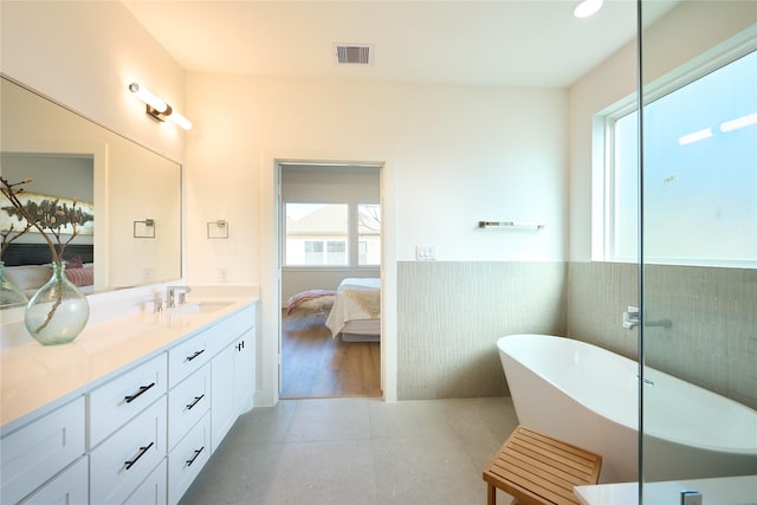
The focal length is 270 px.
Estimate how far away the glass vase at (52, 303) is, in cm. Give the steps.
Edges: (54, 261), (54, 345)
Physical size ≈ 33.8 cm
Size in the image = 345 − 261 = 84 px
Depth = focal length × physical size ÷ size in the image = 270 × 33.8 ÷ 84 = 108.6 cm
